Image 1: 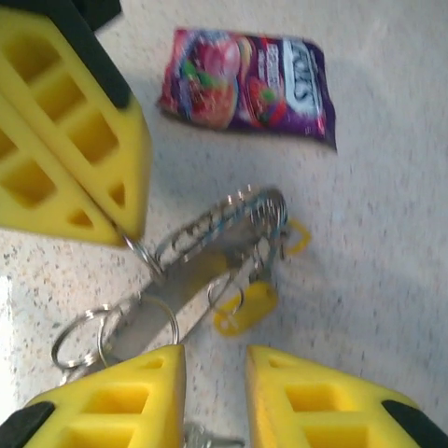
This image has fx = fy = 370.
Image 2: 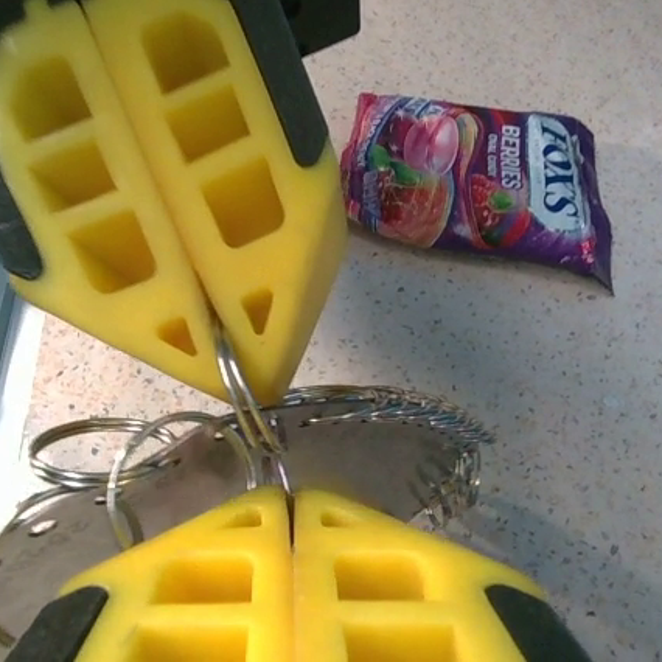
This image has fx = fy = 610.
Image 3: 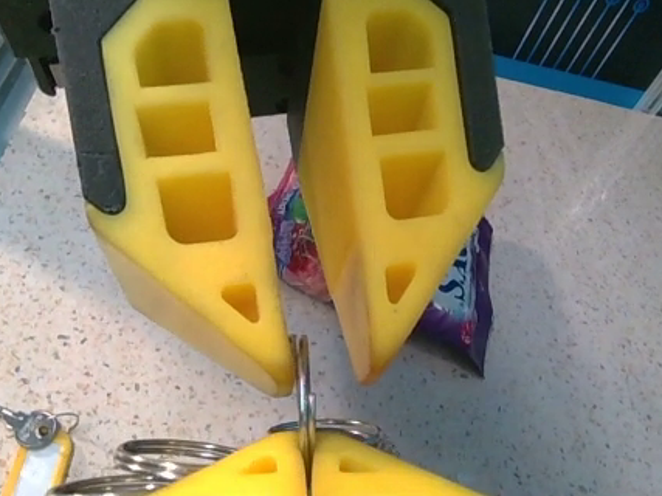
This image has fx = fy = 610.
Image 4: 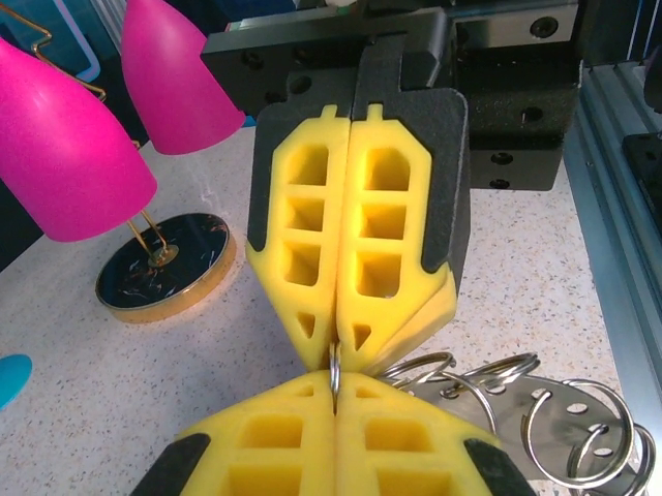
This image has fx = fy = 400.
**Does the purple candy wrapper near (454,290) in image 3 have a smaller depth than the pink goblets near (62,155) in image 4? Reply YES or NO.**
NO

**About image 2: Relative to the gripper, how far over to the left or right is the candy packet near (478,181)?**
0.107 m right

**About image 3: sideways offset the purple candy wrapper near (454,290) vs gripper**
0.090 m right

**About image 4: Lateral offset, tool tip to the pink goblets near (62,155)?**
0.164 m left

